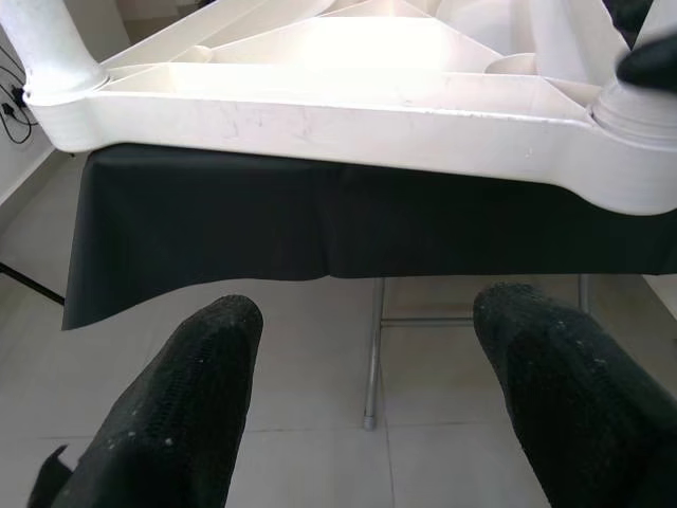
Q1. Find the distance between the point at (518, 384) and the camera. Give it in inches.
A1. 3.1 inches

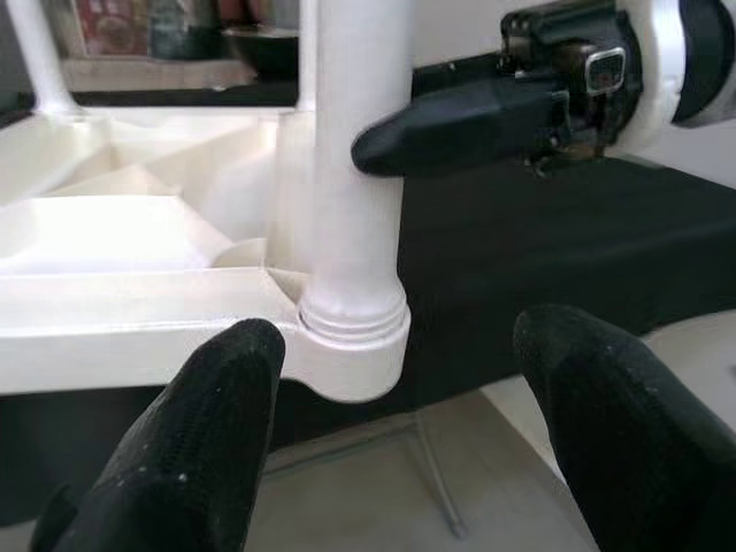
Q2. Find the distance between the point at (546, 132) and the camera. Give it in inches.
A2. 6.8 inches

